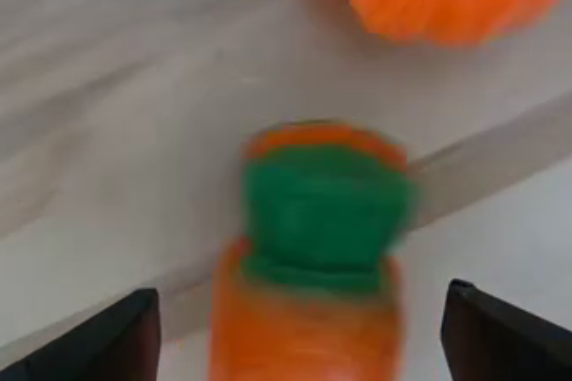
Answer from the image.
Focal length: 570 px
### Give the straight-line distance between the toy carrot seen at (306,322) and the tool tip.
0.5 cm

